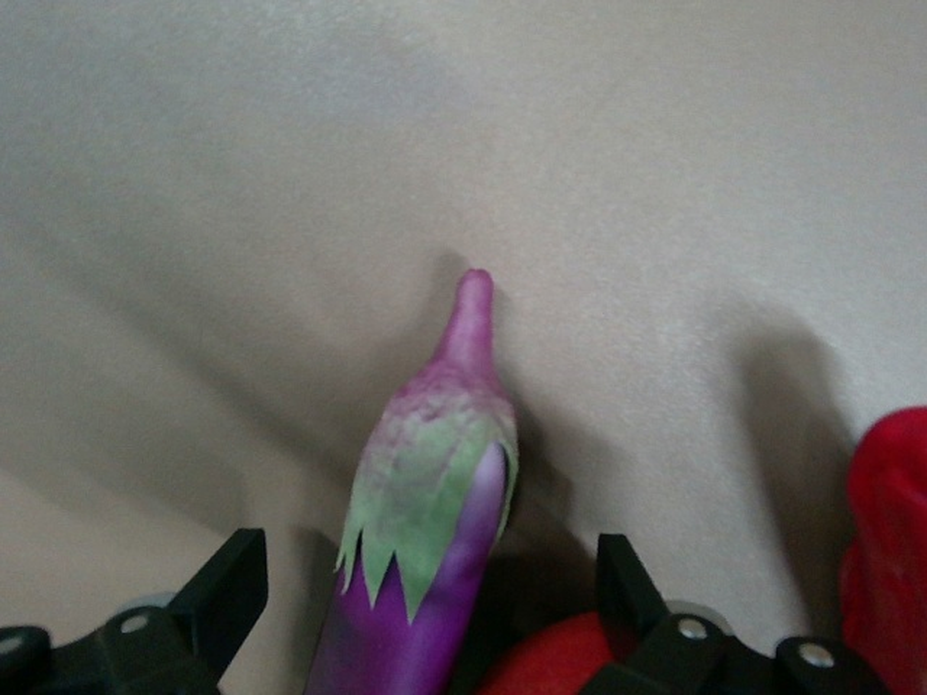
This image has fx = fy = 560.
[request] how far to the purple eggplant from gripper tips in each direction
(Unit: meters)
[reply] right: 0.00 meters, up: 0.04 meters, back: 0.05 meters
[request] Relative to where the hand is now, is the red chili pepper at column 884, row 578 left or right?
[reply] right
